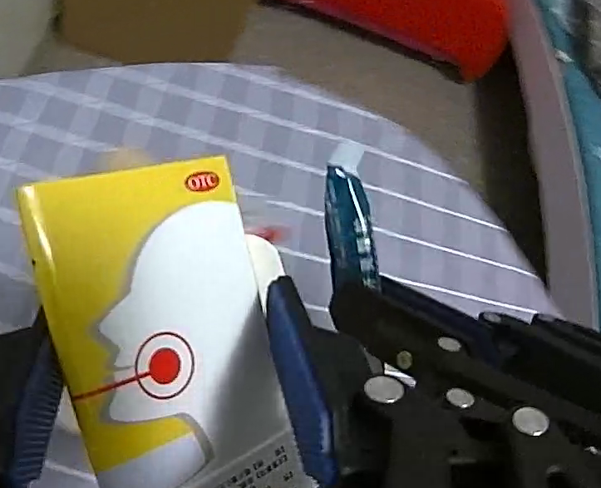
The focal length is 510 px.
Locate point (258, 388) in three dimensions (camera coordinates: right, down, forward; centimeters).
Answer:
(-0.9, 3.4, 11.8)

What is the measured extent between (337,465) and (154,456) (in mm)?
48

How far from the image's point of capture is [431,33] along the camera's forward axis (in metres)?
1.40

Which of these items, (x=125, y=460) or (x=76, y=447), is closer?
(x=125, y=460)

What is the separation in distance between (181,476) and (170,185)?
66mm

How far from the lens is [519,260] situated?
1.347 feet

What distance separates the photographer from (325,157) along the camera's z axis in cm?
37.6

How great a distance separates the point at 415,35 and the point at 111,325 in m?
1.51

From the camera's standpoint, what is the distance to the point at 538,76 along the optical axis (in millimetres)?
1225

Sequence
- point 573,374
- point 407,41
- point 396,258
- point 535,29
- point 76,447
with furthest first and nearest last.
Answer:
point 407,41
point 535,29
point 396,258
point 76,447
point 573,374

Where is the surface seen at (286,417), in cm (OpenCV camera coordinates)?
(-0.2, 4.3, 12.3)

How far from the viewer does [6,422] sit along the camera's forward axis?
6.9 cm

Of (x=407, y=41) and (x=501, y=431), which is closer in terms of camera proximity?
(x=501, y=431)

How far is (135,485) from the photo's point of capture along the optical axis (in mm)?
98

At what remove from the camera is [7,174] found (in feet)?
0.93

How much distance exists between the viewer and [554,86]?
45.29 inches

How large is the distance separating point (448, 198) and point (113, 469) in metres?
0.36

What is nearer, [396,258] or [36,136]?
[36,136]

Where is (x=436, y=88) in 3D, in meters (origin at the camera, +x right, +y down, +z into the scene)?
(0.451, -0.468, 1.538)

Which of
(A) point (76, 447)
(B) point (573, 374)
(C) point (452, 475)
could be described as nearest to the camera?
(C) point (452, 475)

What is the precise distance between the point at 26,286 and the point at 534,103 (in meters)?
1.30

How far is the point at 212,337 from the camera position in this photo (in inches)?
4.33
